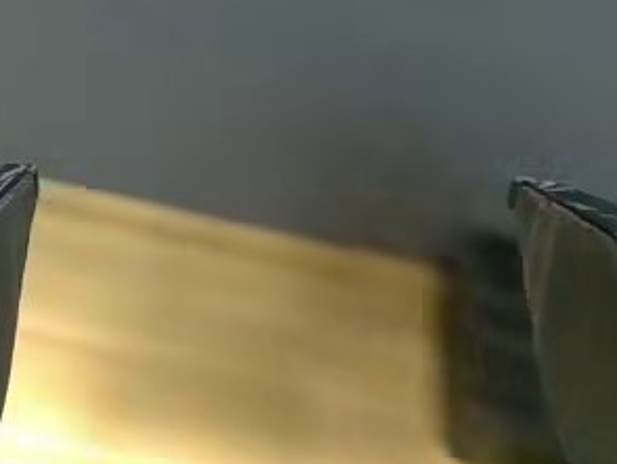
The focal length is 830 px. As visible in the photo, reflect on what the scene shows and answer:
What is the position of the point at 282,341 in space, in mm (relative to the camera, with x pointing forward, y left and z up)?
(304, 10, -39)

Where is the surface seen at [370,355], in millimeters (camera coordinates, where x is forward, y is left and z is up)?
(311, -21, -44)

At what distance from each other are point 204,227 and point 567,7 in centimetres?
15.4

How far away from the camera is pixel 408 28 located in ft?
0.802

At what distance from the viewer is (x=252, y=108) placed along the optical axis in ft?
0.896

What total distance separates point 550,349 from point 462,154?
171mm

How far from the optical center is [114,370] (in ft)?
0.921

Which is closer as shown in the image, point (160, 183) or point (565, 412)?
point (565, 412)

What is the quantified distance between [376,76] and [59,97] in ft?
0.349

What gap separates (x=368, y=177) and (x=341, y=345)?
0.062m

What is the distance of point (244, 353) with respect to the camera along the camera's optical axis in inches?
11.72

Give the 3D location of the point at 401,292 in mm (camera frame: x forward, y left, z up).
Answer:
(330, -35, -23)

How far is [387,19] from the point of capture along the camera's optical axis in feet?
0.794

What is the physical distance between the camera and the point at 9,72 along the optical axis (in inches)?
10.43

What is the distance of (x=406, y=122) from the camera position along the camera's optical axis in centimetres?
27.5

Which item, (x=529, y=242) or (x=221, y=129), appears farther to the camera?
(x=221, y=129)

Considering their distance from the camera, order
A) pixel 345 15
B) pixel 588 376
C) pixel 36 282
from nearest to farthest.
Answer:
pixel 588 376 → pixel 345 15 → pixel 36 282

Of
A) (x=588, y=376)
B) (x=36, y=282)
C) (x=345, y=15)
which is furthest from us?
(x=36, y=282)

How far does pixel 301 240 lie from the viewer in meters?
0.328

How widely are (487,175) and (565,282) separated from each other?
0.179 meters

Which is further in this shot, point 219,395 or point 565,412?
point 219,395

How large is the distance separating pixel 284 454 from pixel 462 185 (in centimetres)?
10.9

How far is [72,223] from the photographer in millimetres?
309
